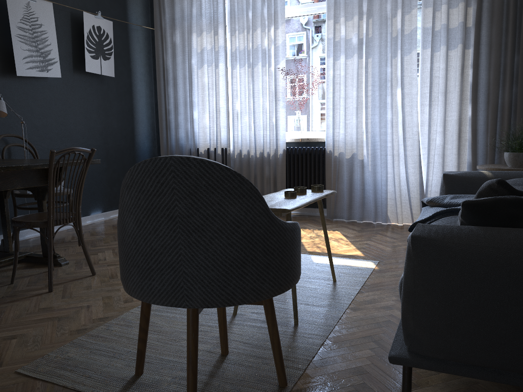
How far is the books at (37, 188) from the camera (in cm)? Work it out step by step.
Opposite edges: (19, 190), (63, 188)
Real span: about 36.2 cm
Span in the image = sqrt((63 - 19)^2 + (190 - 188)^2) = 44 px
Focal length: about 450 px
Depth = focal length * real span / span in the image = 450 * 36.2 / 44 = 370.2 cm
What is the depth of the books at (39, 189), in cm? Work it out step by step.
Opposite edges: (20, 189), (59, 185)
Real span: about 32.0 cm
Span in the image = sqrt((59 - 20)^2 + (189 - 185)^2) = 39 px
Depth = focal length * real span / span in the image = 450 * 32.0 / 39 = 369.2 cm
